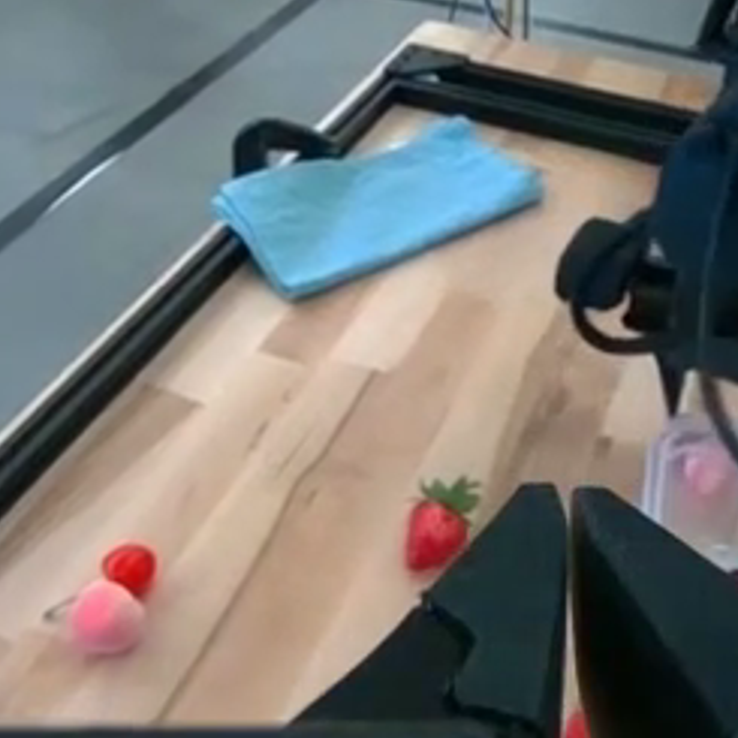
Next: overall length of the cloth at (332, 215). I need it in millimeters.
Around 198 mm.
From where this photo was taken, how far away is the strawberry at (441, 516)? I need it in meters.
Around 0.46 m.
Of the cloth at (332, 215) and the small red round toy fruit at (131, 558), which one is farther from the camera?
The cloth.
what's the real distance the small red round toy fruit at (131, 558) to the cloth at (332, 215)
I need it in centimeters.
Around 30 cm.
